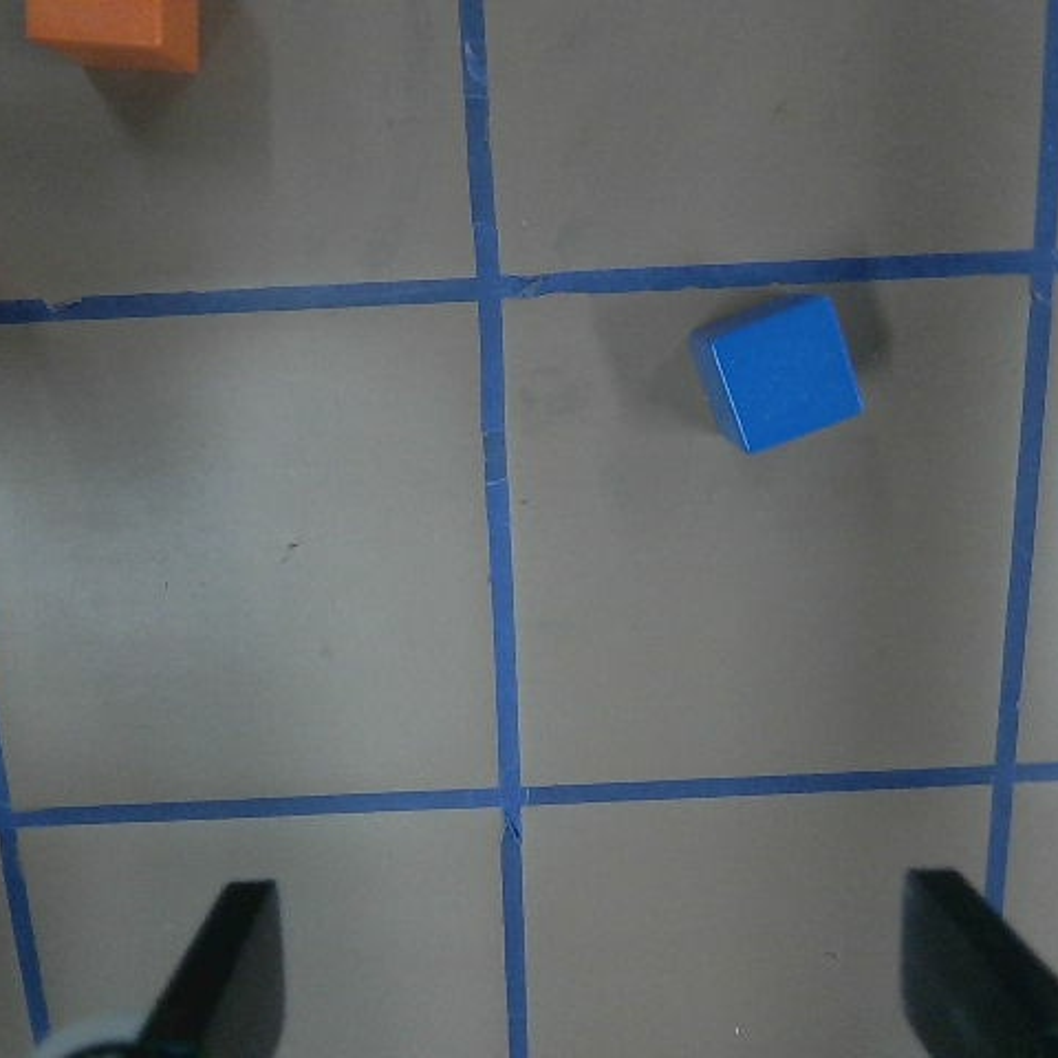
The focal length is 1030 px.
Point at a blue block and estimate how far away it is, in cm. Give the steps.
Location: (776, 364)
Endpoints: (755, 309), (799, 434)
Size in the image = √((799 − 755)² + (434 − 309)²) = 133 px
Real size ≈ 5.2 cm
Distance from the camera = focal length × real size ÷ size in the image = 1030 × 5.2 ÷ 133 = 40.3 cm
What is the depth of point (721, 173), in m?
0.43
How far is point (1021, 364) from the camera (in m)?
0.45
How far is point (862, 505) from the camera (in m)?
0.46
